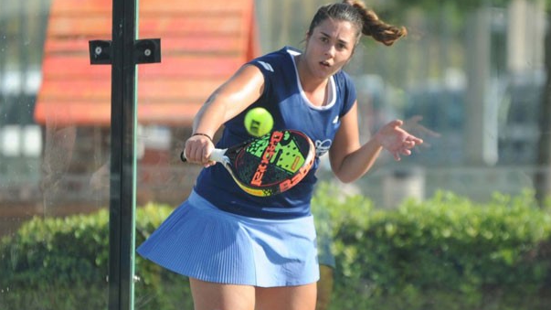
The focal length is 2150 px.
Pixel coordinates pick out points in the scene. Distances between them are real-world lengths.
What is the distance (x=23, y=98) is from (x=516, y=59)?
1218 cm

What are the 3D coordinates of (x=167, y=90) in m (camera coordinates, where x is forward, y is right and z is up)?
(8.82, -0.44, 0.27)

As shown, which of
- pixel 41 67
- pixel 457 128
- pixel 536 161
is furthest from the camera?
pixel 457 128

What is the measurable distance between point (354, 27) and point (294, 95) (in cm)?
31

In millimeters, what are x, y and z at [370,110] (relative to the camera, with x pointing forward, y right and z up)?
(15104, 668, 315)

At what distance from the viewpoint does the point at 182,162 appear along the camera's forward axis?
8.59m

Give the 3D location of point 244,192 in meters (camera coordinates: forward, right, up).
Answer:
(6.76, -0.10, -0.12)

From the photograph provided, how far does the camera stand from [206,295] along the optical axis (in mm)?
6657

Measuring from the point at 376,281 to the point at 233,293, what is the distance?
2.39m

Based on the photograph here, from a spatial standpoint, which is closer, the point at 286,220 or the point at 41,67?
the point at 286,220

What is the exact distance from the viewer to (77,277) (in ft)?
27.5

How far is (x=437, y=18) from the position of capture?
1741 centimetres

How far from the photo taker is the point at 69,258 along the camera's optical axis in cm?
835

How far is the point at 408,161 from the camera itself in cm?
1376

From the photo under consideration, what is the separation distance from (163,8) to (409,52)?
6.10m

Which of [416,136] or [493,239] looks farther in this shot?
[493,239]

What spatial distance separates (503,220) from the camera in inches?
363

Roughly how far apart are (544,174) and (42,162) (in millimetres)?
2960

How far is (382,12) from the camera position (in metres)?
11.0

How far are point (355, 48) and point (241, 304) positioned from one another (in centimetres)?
106

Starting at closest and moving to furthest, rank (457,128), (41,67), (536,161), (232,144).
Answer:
(232,144)
(41,67)
(536,161)
(457,128)

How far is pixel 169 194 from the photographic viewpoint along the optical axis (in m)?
8.88

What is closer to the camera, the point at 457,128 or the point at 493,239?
the point at 493,239
